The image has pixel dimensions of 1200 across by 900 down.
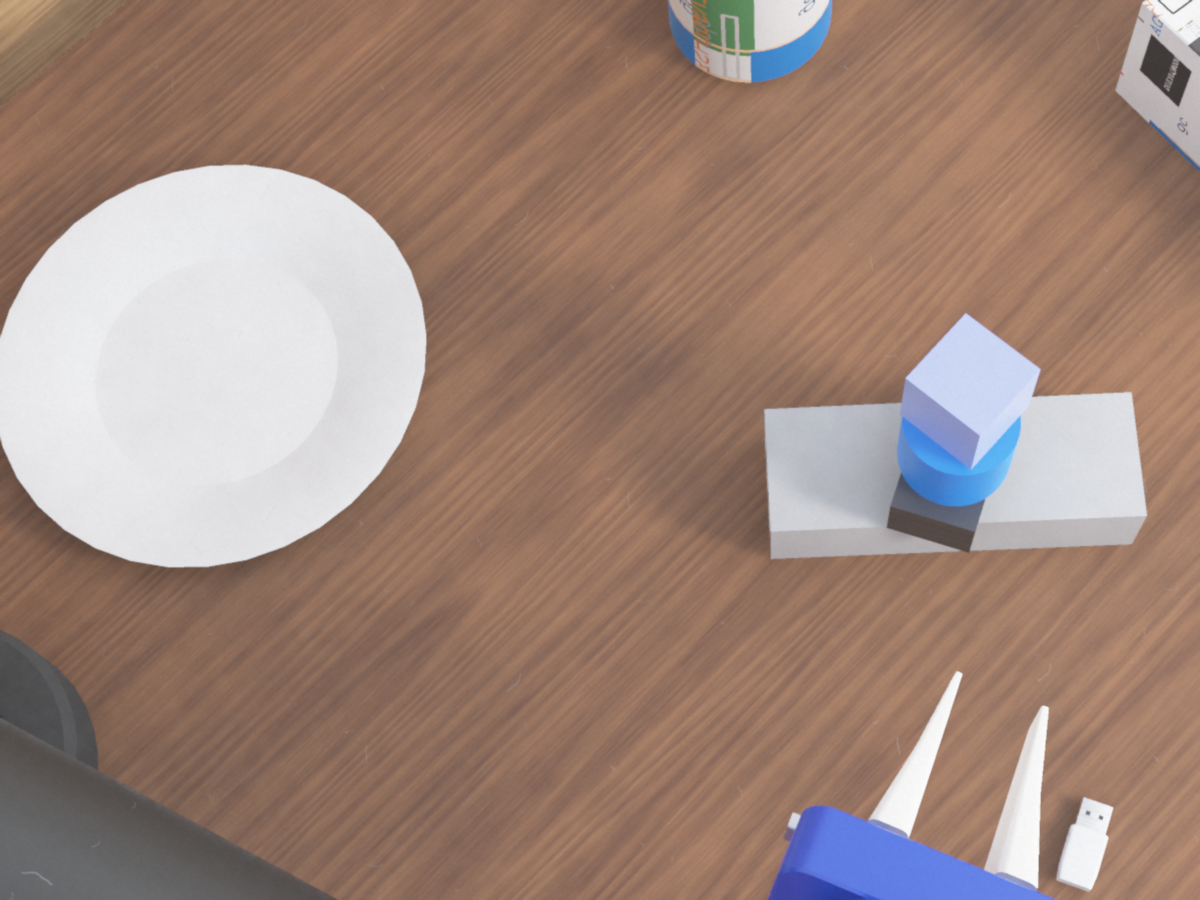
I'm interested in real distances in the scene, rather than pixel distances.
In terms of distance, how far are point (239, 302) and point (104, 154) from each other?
0.111 m

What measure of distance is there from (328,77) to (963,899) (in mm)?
525

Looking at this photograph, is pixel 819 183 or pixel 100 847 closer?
pixel 100 847

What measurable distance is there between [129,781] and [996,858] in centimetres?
37.8

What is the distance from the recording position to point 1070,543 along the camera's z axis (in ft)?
2.694

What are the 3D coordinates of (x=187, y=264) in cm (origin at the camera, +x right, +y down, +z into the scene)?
(-19.1, -8.6, 90.4)

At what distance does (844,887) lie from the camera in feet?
1.961

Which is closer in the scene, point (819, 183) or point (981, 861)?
point (981, 861)

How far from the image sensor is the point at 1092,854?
77.1 cm

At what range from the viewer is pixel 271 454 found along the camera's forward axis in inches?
34.10

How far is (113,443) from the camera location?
87.4cm

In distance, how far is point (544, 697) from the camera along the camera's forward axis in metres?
0.820

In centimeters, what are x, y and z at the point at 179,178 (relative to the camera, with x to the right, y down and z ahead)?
(-19.5, -12.6, 90.7)

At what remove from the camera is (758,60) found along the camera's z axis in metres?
0.896

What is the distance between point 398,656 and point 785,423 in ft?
0.629

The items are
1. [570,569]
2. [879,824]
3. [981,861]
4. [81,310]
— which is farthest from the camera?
[81,310]

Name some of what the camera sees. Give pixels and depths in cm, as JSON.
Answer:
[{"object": "block", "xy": [1033, 506], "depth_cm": 79.5}, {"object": "plate", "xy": [210, 366], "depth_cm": 88.4}]

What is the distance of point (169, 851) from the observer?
55.4 cm
